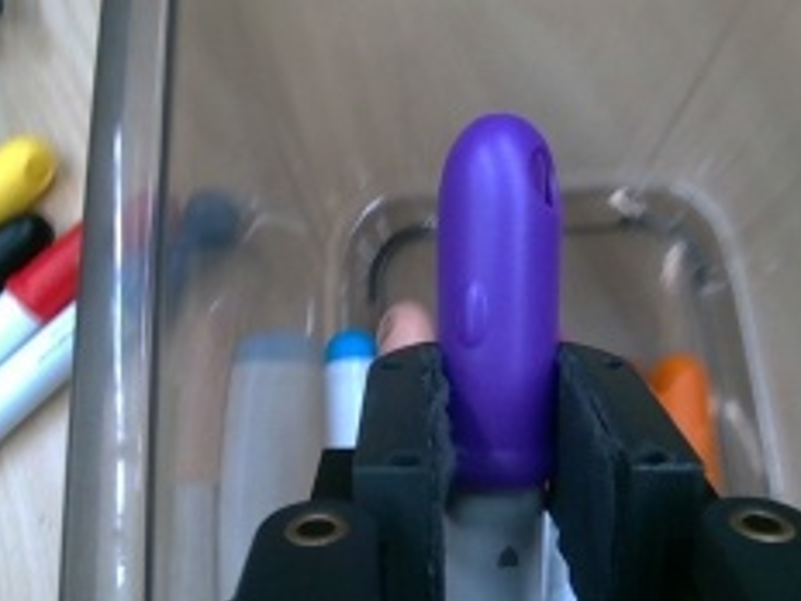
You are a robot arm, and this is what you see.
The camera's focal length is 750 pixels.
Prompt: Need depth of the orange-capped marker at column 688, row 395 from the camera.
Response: 20.3 cm.

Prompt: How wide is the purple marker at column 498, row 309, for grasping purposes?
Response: 1.7 cm.

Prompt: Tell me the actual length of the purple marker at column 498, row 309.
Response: 5.3 cm.

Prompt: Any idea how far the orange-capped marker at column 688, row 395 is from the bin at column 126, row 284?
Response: 15.5 cm.

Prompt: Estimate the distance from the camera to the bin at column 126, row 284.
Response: 9.2 cm.

